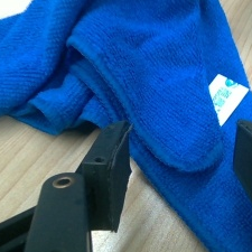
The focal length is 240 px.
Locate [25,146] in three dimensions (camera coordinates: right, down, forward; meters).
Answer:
(-0.056, 0.011, 0.144)

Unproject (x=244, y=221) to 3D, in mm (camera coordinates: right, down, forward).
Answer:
(50, 41, 97)

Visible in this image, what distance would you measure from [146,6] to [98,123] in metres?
0.077

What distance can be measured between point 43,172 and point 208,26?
13.1 cm

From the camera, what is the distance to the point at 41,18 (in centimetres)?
14.4

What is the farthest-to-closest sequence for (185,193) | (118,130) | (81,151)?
(81,151) > (185,193) > (118,130)

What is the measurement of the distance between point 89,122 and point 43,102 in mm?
28

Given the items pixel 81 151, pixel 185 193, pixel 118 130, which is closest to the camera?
pixel 118 130

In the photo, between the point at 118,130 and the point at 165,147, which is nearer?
the point at 118,130

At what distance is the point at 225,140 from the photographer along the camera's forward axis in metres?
0.110

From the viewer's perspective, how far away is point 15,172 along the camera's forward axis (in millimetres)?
136

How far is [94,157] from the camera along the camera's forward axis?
73mm

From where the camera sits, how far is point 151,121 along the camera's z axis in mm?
128

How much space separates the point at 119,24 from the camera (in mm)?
139

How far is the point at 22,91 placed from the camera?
137mm

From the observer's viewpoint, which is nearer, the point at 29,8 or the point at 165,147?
the point at 165,147

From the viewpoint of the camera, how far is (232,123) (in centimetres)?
11.6

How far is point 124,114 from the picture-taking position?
13.0cm

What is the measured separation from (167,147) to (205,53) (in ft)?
0.216

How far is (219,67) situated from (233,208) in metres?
0.082

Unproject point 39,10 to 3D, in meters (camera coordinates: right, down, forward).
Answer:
(-0.048, -0.066, 0.145)

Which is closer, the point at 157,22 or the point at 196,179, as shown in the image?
the point at 196,179

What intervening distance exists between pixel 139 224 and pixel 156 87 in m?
0.072
